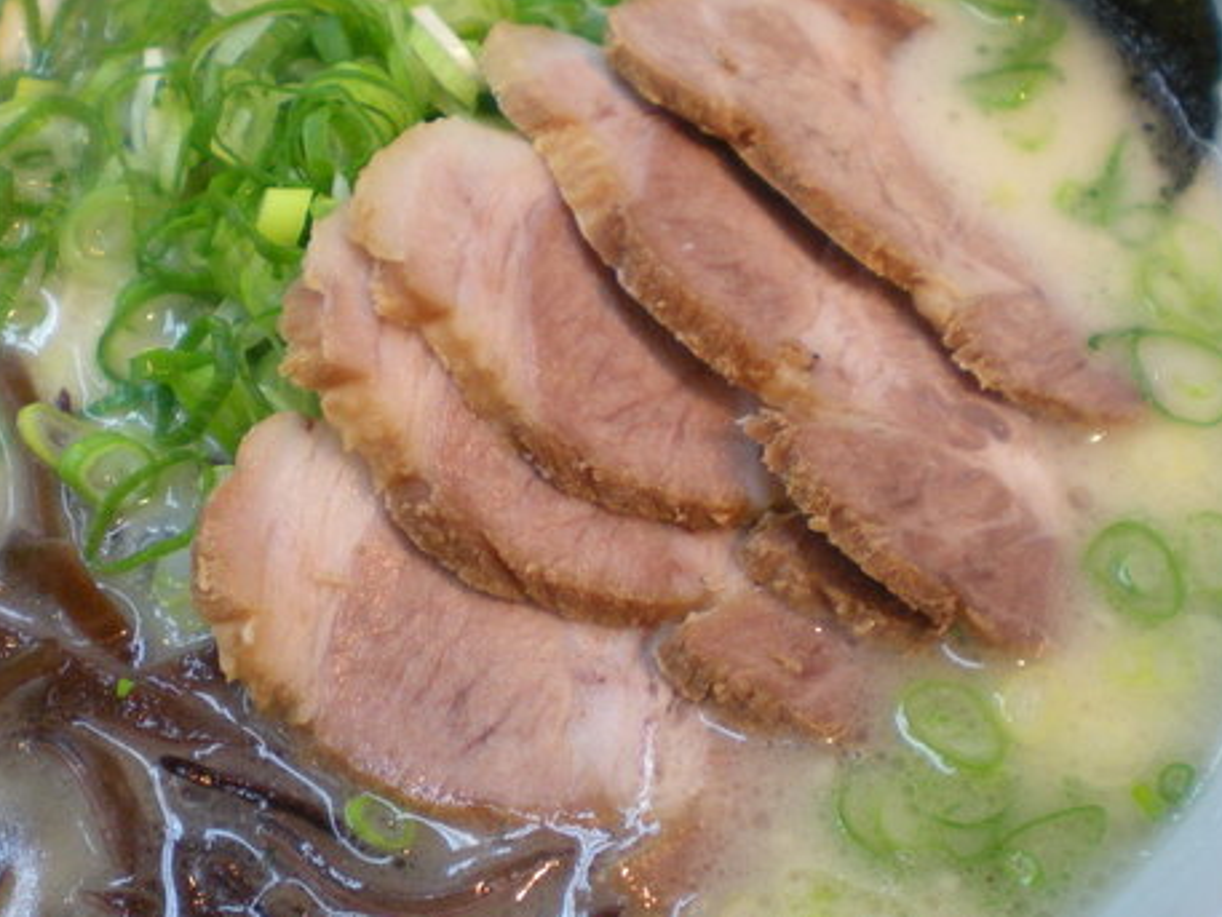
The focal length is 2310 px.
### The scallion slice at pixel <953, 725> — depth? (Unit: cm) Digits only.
21.1

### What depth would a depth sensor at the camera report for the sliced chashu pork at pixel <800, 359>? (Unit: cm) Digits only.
21.5

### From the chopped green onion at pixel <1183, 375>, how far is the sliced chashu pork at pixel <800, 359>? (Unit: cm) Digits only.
4.5

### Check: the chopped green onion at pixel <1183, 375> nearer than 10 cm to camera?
No.

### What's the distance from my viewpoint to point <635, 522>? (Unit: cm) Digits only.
21.4

